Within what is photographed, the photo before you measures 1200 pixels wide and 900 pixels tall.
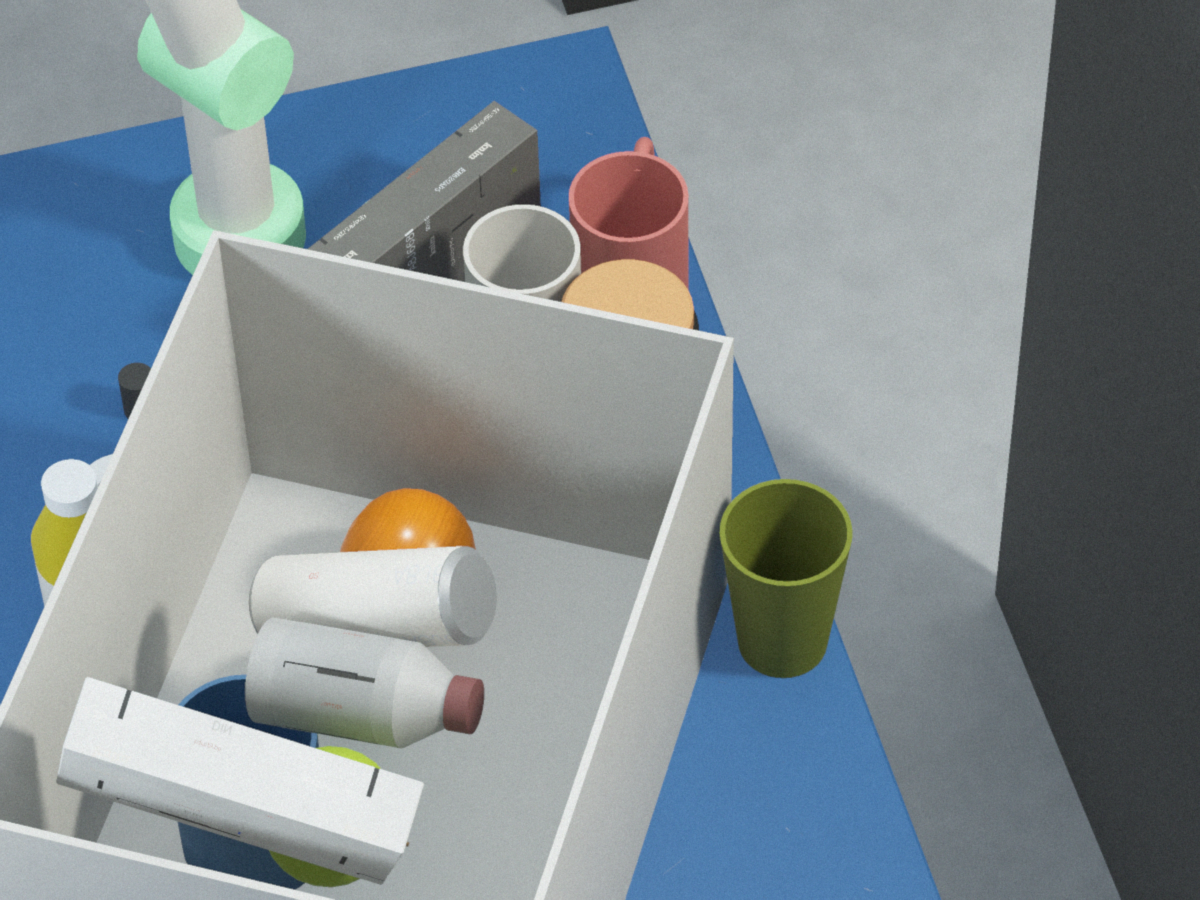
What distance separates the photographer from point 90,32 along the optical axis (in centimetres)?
373.4

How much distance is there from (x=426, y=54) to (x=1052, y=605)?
89.6 cm

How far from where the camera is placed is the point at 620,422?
2291 mm

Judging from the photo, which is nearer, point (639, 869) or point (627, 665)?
point (627, 665)

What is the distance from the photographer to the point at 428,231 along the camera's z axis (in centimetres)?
244.7

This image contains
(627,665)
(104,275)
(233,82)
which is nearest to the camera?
(627,665)

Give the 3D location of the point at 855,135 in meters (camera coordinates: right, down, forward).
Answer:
(0.229, -0.282, 3.640)

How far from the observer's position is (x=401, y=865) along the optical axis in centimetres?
226.3

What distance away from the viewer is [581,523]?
2379 mm

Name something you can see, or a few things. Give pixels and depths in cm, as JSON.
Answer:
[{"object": "box", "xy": [237, 782], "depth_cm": 201.8}, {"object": "cup", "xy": [784, 572], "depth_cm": 234.5}]

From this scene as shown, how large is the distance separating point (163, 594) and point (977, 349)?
1.326m

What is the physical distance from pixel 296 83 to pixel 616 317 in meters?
1.520

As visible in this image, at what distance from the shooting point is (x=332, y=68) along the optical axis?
3.701 m

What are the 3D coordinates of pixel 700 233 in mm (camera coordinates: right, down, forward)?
(89, -191, 3573)

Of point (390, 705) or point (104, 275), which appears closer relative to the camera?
point (390, 705)

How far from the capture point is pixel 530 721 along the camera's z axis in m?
2.321

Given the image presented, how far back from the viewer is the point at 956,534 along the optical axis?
11.049 feet

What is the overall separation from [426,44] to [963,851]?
0.978 meters
